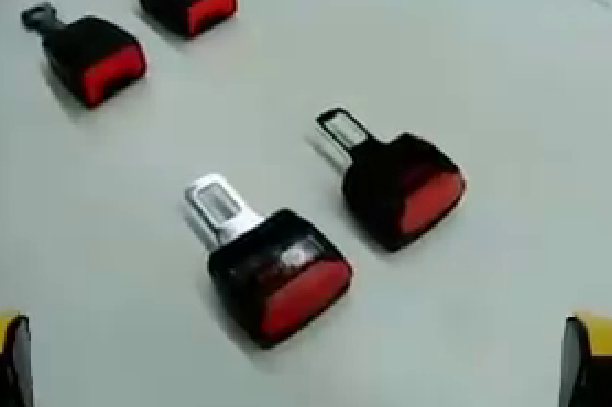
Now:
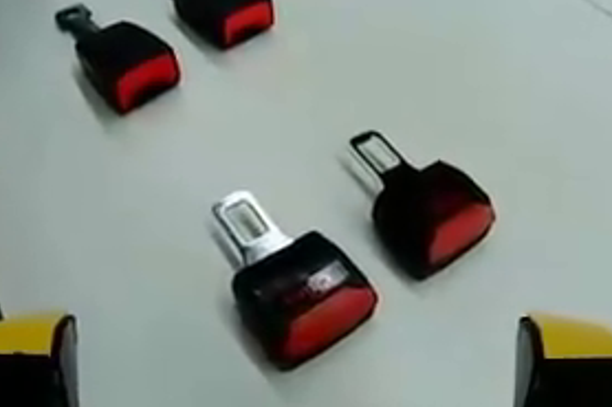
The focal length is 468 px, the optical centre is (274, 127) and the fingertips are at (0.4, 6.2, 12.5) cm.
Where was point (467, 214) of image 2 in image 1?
[437, 184]
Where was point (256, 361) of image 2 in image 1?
[236, 341]
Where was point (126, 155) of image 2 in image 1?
[97, 146]
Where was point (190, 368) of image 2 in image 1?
[171, 351]
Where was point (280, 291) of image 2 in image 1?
[254, 269]
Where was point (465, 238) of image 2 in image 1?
[436, 208]
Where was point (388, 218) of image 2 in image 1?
[358, 193]
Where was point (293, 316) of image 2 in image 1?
[268, 293]
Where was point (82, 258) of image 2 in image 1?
[56, 251]
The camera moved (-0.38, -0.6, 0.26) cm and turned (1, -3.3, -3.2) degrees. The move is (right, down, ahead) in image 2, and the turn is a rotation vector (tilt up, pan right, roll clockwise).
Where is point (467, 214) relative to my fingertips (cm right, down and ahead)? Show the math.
Match in image 1: (437, 184)
Lens distortion: too large to triangulate
Depth ~ 22.0 cm
Right of the camera ~ 9.8 cm
Down from the camera ~ 4.4 cm
From the fingertips = (right, down, depth) - fingertips = (9.8, 4.4, 22.0) - (0.4, 6.2, 12.5) = (9.4, -1.8, 9.5) cm
Between the fingers? no
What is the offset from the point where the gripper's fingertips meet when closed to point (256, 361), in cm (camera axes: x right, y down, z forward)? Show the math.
Match in image 1: (236, 341)
Lens distortion: too large to triangulate
Depth ~ 19.5 cm
Right of the camera ~ -0.8 cm
Down from the camera ~ 10.7 cm
From the fingertips = (right, down, depth) - fingertips = (-0.8, 10.7, 19.5) - (0.4, 6.2, 12.5) = (-1.2, 4.5, 7.0) cm
Between the fingers? no
